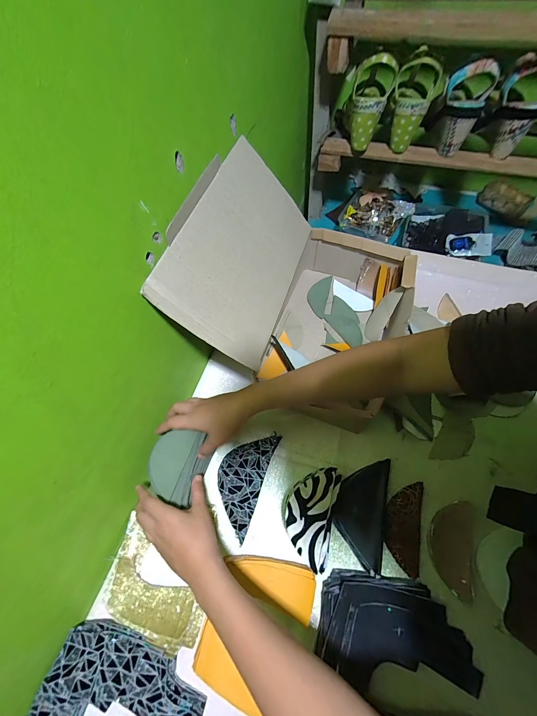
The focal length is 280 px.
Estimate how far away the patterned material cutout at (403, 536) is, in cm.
41.0
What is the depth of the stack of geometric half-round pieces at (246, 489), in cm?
44.9
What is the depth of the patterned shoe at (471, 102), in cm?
54.4
